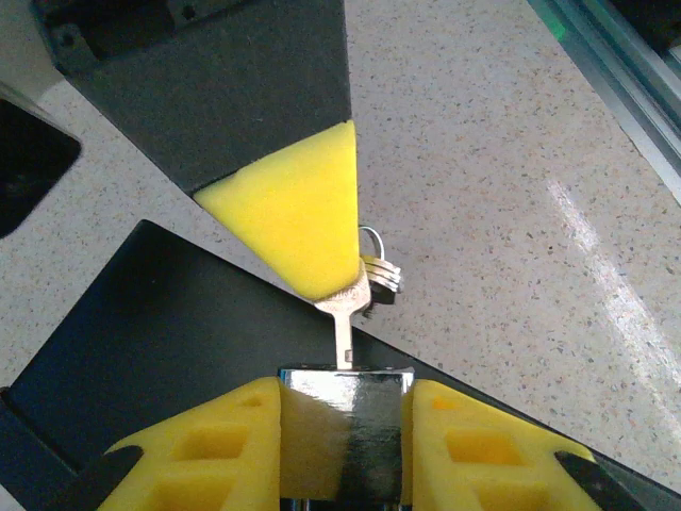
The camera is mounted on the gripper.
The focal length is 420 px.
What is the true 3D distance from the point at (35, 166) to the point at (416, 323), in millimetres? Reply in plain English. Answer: I get 229 millimeters.
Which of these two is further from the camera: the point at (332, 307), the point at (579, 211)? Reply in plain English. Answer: The point at (579, 211) is deeper.
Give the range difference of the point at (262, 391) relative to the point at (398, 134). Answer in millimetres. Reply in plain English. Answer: My estimate is -259 millimeters.
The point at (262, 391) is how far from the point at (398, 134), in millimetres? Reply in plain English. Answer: Estimated: 295 millimeters.
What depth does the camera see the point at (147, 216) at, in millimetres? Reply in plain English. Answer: Maybe 368 millimeters.
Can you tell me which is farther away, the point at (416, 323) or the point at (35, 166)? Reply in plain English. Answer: It's the point at (416, 323).
